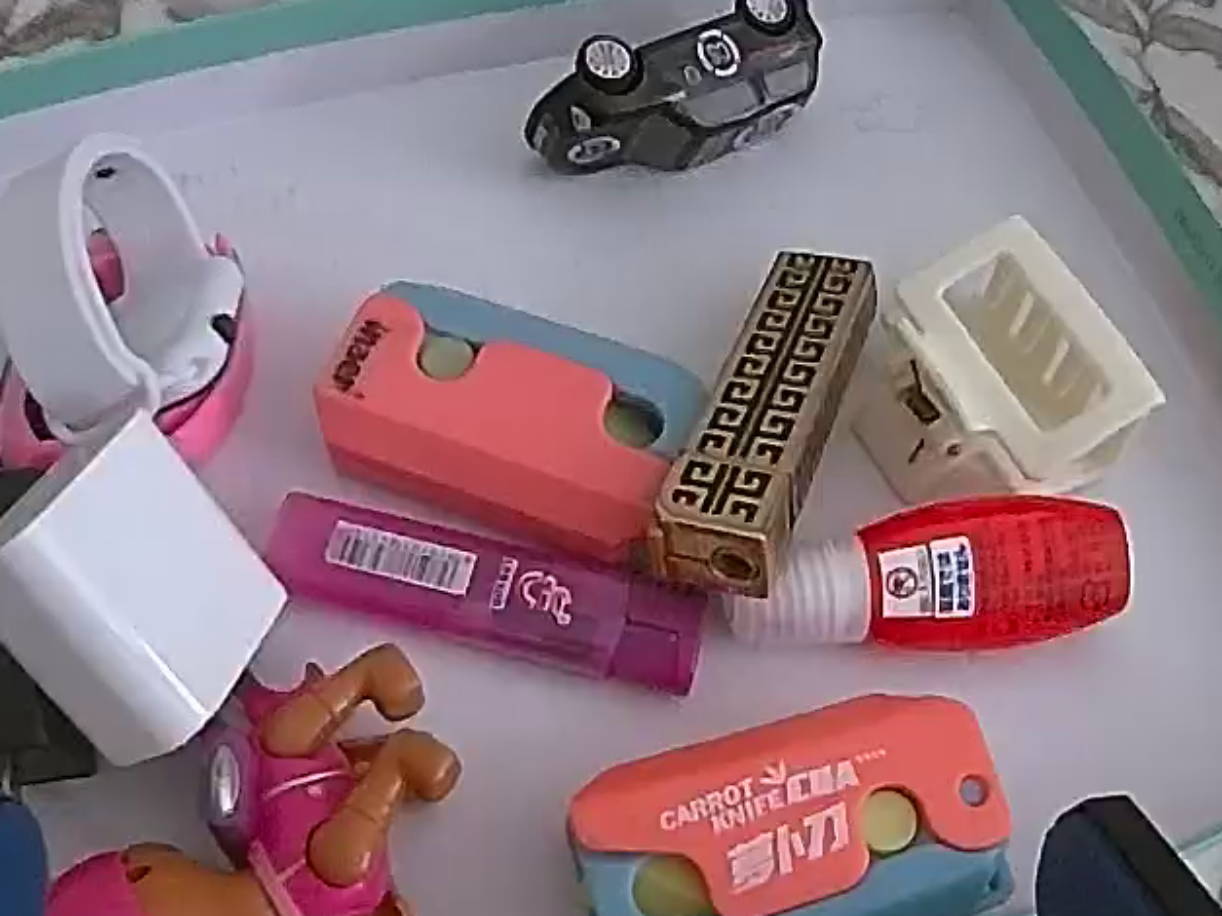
- In top-left-origin pixel coordinates, would checking whether the y of the red glue bottle at pixel (981, 577) is below the y of the toy car numerically return true?
- No.
- Suppose the picture is reflected across a vertical line. Would the pink tube then sit to the right or left of the pink toy pup?
- Left.
- If the camera's far clipping plane were pulled steadily inward, which of the white charger or the toy car would get clipped first?
- The toy car.
- Counting the white charger and the pink tube, how many lie further right in the image than the pink tube: one or none?
- None.
- Is it false that the white charger sits right of the photo's centre?
- Yes.
- After turning the image 90 degrees counterclockwise, is the red glue bottle at pixel (981, 577) below or above the pink toy pup?
- Above.
